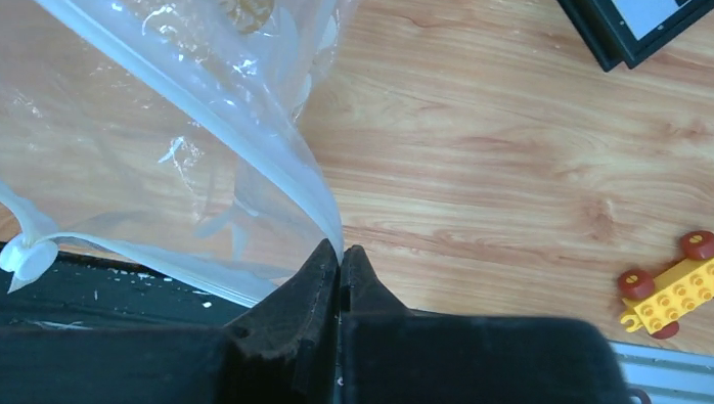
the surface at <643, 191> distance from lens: 38.7 centimetres.
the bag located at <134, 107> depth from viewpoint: 37.1 centimetres.
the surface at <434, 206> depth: 39.1 centimetres.
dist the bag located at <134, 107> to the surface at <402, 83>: 22.8 centimetres.
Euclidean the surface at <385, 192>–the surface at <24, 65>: 32.1 centimetres.
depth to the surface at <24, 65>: 36.1 centimetres.
